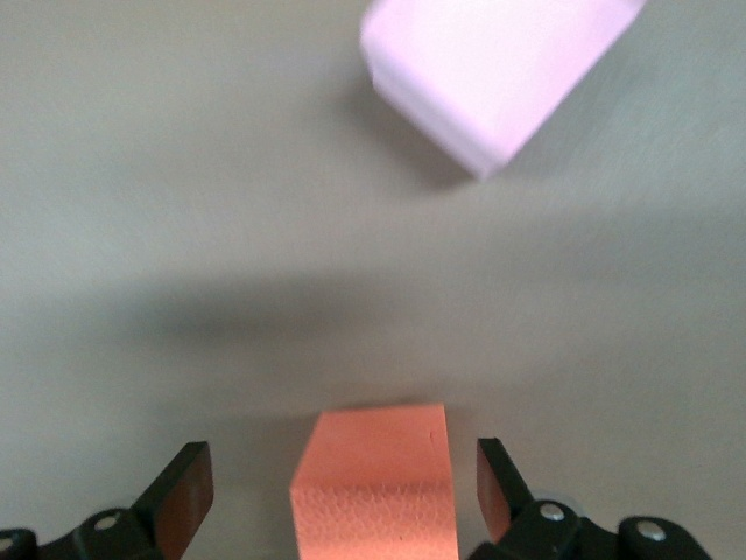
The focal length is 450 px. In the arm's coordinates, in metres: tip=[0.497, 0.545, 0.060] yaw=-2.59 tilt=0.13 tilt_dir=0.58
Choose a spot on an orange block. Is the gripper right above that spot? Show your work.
Orange block: at (371, 489)
Spot straight below the gripper: (368, 388)
Offset right in the image ~ 0.010 m
Offset up in the image ~ -0.011 m
Image right, in the arm's axes = (cos(yaw), sin(yaw)) = (cos(-2.59), sin(-2.59)) = (-0.852, -0.524)
Image up, in the arm's axes = (-sin(yaw), cos(yaw)) = (0.524, -0.852)
Move = offset right * image right + offset up * image up = 0.010 * (-0.852, -0.524) + (-0.011) * (0.524, -0.852) = (-0.014, 0.004) m
New position = tip + move = (0.497, 0.545) + (-0.014, 0.004) = (0.483, 0.549) m
Distance to move = sqrt((-0.014)**2 + 0.004**2) = 0.015 m
Lined up (within 0.02 m)? 0.015 < 0.02, so yes
